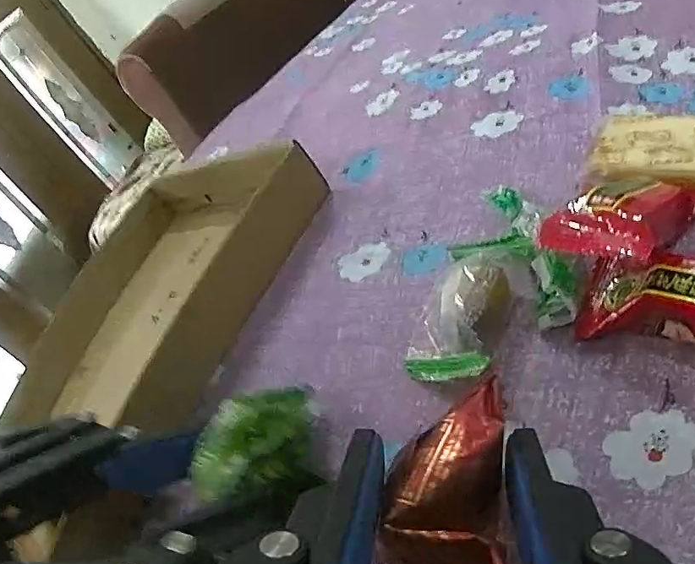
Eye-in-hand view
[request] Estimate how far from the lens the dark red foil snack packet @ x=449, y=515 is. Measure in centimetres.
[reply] 9.9
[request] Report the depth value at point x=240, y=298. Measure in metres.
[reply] 0.253
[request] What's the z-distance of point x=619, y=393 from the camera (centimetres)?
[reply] 12.4
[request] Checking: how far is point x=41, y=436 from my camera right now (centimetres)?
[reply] 15.8
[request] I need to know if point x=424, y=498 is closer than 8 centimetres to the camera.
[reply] No.
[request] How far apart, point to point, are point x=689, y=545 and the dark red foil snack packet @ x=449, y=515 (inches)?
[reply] 2.3
